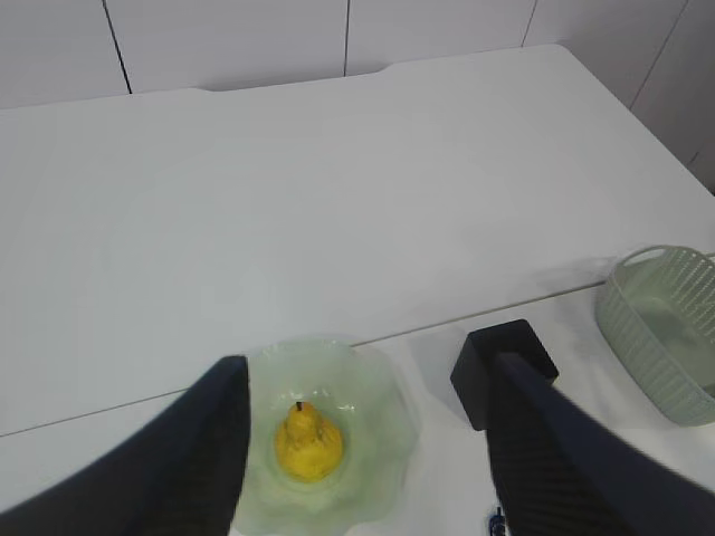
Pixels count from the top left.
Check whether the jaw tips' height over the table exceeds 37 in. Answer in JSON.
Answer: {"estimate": false}
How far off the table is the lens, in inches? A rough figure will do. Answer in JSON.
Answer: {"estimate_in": 24}
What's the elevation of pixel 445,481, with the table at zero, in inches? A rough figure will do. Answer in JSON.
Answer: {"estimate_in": 0}
